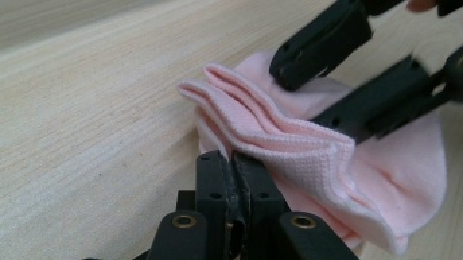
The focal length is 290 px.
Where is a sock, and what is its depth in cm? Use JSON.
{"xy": [291, 144], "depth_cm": 8.4}
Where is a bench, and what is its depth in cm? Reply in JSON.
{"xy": [50, 135], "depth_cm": 11.0}
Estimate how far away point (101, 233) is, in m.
0.10
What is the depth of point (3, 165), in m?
0.10
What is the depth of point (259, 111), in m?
0.09
